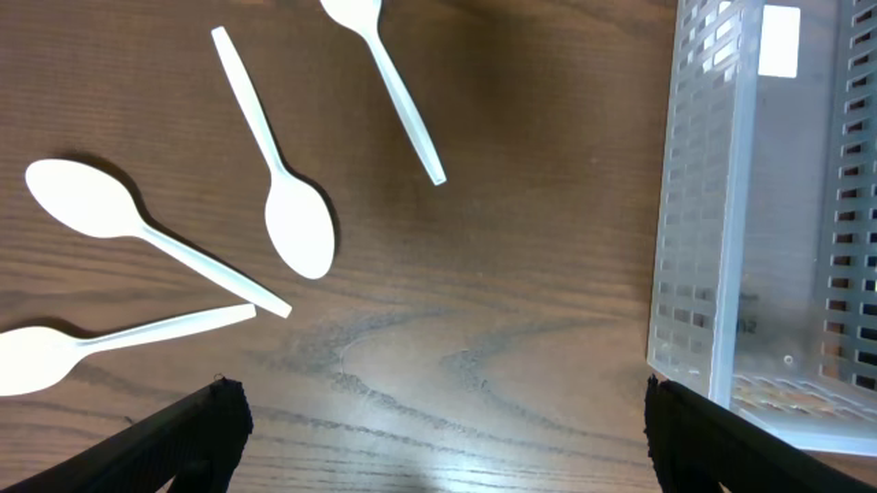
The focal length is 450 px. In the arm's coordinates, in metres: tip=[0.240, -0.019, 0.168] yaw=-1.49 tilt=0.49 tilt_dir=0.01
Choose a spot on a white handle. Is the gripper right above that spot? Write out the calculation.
White handle: at (206, 266)
Where the gripper would land: (431, 312)
Offset right in the picture ≈ -0.139 m
Offset up in the picture ≈ 0.027 m
Picture right, in the arm's axes = (cos(yaw), sin(yaw)) = (cos(-1.49), sin(-1.49)) = (0.081, -0.997)
Picture up, in the arm's axes = (-sin(yaw), cos(yaw)) = (0.997, 0.081)
Move = offset right * picture right + offset up * picture up = -0.139 * (0.081, -0.997) + 0.027 * (0.997, 0.081) = (0.016, 0.141) m
Goal = tip + move = (0.240, -0.019) + (0.016, 0.141) = (0.256, 0.122) m
Length of the move = sqrt(0.016^2 + 0.141^2) = 0.142 m
Lined up (within 0.02 m)? 0.142 >= 0.02, so no
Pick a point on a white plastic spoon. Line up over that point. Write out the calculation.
White plastic spoon: at (296, 211)
Where the gripper would land: (431, 312)
Offset right in the picture ≈ -0.084 m
Offset up in the picture ≈ 0.062 m
Picture right, in the arm's axes = (cos(yaw), sin(yaw)) = (cos(-1.49), sin(-1.49)) = (0.081, -0.997)
Picture up, in the arm's axes = (-sin(yaw), cos(yaw)) = (0.997, 0.081)
Move = offset right * picture right + offset up * picture up = -0.084 * (0.081, -0.997) + 0.062 * (0.997, 0.081) = (0.055, 0.089) m
Goal = tip + move = (0.240, -0.019) + (0.055, 0.089) = (0.295, 0.070) m
Length of the move = sqrt(0.055^2 + 0.089^2) = 0.105 m
Lined up already (within 0.02 m)? 0.105 >= 0.02, so no
